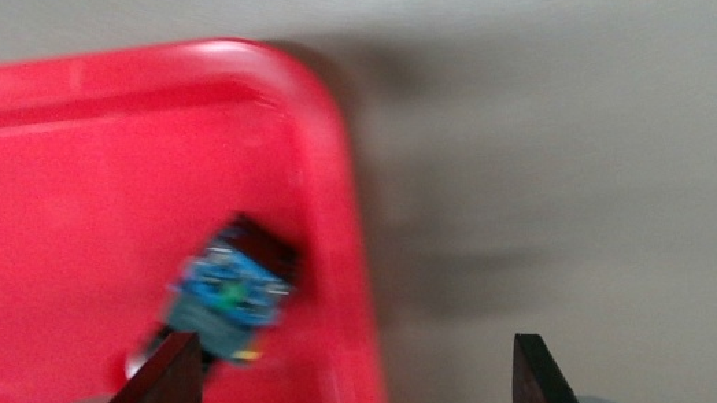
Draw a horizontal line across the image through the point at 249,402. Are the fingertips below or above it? Above.
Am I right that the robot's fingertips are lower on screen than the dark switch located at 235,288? Yes.
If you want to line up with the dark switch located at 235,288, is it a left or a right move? Left.
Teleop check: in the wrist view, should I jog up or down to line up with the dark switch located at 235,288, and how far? 0.9 centimetres up.
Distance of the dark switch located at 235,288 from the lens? 18.8 centimetres.
